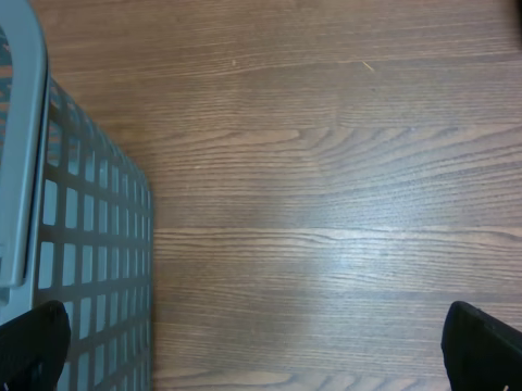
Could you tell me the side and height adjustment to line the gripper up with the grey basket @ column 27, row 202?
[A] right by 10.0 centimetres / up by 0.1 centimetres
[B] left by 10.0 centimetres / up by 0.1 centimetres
[B] left by 10.0 centimetres / up by 0.1 centimetres
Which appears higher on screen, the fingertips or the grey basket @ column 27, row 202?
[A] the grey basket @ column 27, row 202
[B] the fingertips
[A] the grey basket @ column 27, row 202
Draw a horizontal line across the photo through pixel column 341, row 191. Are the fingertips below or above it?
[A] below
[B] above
[A] below
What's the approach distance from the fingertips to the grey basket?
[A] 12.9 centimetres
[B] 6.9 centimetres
[B] 6.9 centimetres
